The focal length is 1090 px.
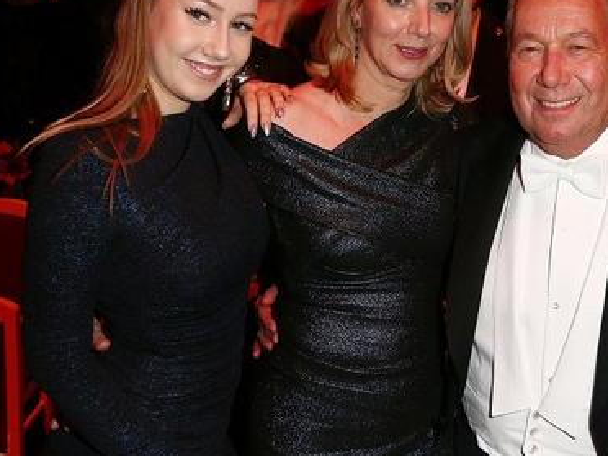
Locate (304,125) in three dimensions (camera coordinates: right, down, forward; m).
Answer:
(0.00, -0.21, 2.19)

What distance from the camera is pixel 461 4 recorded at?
2200mm

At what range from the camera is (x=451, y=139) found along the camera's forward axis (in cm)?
218

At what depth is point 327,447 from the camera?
216 cm

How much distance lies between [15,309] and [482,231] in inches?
50.5

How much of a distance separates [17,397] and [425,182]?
121cm

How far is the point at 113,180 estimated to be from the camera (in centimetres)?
167

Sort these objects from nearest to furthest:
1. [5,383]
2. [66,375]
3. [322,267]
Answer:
[66,375] < [322,267] < [5,383]

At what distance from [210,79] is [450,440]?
893 millimetres

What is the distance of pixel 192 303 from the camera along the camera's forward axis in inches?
69.9

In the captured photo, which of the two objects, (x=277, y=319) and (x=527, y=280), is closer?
(x=527, y=280)

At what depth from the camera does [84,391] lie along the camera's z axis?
1688mm

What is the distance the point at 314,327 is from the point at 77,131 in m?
0.67

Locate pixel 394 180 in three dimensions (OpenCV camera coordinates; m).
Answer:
(0.18, -0.09, 2.12)

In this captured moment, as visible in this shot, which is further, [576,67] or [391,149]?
[391,149]

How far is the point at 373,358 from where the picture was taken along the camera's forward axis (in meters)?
2.12

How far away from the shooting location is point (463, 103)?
2280 millimetres

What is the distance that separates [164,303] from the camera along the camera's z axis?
1760mm

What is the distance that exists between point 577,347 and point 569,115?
14.8 inches

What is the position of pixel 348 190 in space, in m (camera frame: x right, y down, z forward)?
(0.09, -0.07, 2.12)

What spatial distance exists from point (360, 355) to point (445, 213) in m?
0.32

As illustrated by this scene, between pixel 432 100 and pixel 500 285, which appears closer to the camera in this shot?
pixel 500 285

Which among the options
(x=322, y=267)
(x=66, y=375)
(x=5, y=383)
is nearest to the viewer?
(x=66, y=375)
